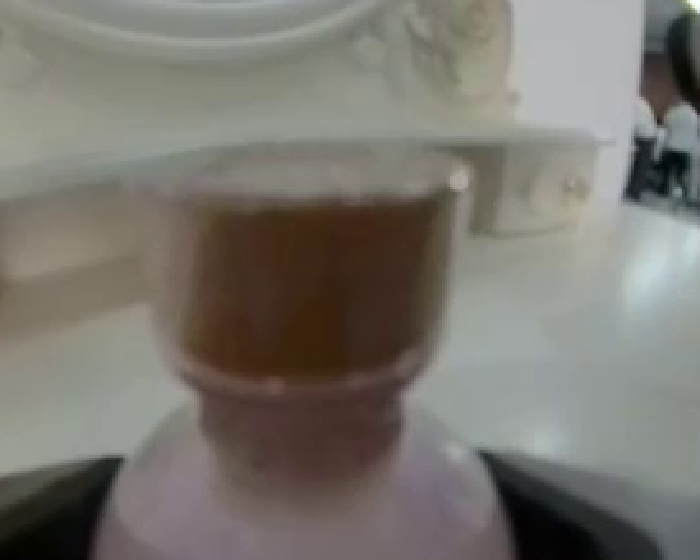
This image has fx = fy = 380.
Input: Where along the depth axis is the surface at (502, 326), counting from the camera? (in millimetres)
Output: 213 mm
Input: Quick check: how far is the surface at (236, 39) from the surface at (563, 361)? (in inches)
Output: 11.0 in
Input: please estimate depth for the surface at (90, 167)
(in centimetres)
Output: 13.1 cm
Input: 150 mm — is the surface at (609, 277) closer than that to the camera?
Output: nope
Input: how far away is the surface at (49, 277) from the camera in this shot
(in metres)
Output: 0.219 m
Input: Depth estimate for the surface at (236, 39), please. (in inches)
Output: 9.1 in
